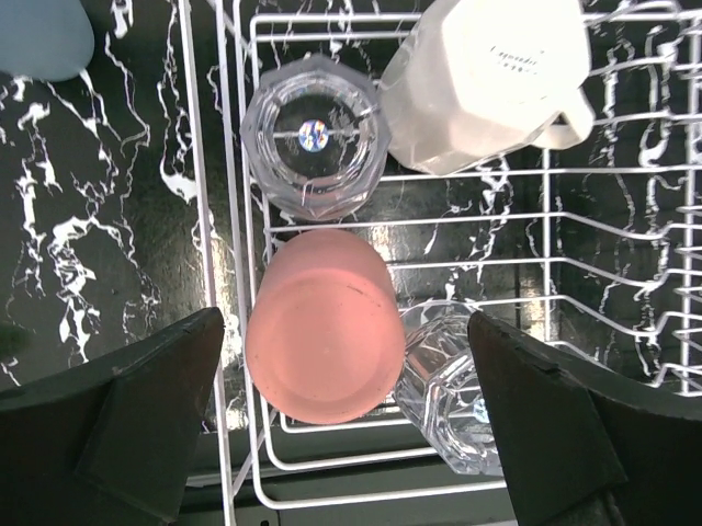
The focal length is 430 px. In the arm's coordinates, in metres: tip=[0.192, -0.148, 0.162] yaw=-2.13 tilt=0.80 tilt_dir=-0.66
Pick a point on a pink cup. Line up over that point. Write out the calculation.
Pink cup: pixel (324, 341)
Going straight down, the gripper lands at: (344, 318)
Gap right in the image: about -0.008 m
Gap up in the image: about -0.008 m
Image right, in the arm's axes = (cos(yaw), sin(yaw)) = (cos(-2.13), sin(-2.13)) = (-0.531, -0.848)
Image up, in the arm's axes = (-sin(yaw), cos(yaw)) = (0.848, -0.531)
Move = gap right * image right + gap up * image up = -0.008 * (-0.531, -0.848) + (-0.008) * (0.848, -0.531) = (-0.003, 0.011) m
New position = tip + move = (0.192, -0.148) + (-0.003, 0.011) = (0.189, -0.137) m
Distance to move = sqrt((-0.003)^2 + 0.011^2) = 0.011 m
Lined up to begin with (within 0.02 m)? 0.011 < 0.02, so yes
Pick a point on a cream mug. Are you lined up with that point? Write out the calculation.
Cream mug: pixel (489, 77)
Going straight down, the gripper lands at: (344, 318)
Gap right in the image: about 0.057 m
Gap up in the image: about 0.094 m
Image right, in the arm's axes = (cos(yaw), sin(yaw)) = (cos(-2.13), sin(-2.13)) = (-0.531, -0.848)
Image up, in the arm's axes = (-sin(yaw), cos(yaw)) = (0.848, -0.531)
Move = gap right * image right + gap up * image up = 0.057 * (-0.531, -0.848) + 0.094 * (0.848, -0.531) = (0.049, -0.098) m
New position = tip + move = (0.192, -0.148) + (0.049, -0.098) = (0.241, -0.246) m
Distance to move = sqrt(0.049^2 + (-0.098)^2) = 0.110 m
Lined up (within 0.02 m)? 0.110 >= 0.02, so no
